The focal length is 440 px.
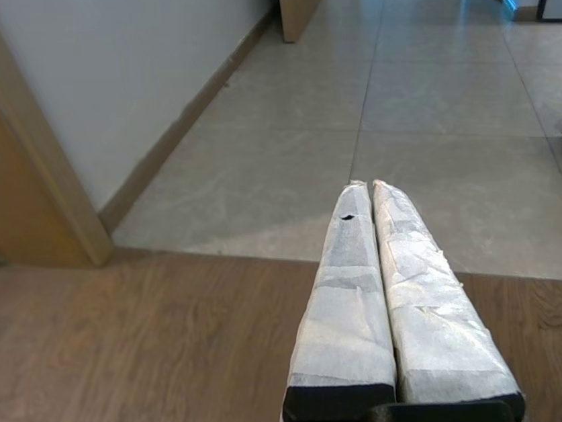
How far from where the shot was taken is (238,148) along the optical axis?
1.456m

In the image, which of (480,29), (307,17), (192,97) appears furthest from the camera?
(307,17)

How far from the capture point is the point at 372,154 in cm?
133.9

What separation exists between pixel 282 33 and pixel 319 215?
146.7cm

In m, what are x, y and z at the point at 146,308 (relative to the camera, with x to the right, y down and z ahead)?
(-0.289, 0.213, 0.990)

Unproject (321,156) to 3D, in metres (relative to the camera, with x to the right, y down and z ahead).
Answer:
(0.131, -0.170, 1.362)

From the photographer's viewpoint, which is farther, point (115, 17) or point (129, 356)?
point (115, 17)

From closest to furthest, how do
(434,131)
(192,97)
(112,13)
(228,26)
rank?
(112,13)
(434,131)
(192,97)
(228,26)

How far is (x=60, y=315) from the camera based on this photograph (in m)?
1.007

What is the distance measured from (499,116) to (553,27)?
39.82 inches

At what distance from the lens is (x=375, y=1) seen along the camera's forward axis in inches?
102.33

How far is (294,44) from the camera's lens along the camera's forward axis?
214.9 cm

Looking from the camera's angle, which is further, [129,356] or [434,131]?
[434,131]

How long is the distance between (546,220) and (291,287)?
66.7cm

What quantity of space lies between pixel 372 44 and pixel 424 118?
75.3cm

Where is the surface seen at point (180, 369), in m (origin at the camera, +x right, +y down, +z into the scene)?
(-0.190, 0.305, 0.862)

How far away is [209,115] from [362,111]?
0.559m

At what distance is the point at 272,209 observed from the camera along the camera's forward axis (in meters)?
1.192

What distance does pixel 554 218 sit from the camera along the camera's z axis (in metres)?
1.038

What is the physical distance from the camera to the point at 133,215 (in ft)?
4.088

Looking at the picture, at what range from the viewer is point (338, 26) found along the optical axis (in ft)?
7.510

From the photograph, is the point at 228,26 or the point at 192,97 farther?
the point at 228,26

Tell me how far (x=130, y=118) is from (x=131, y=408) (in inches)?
30.58
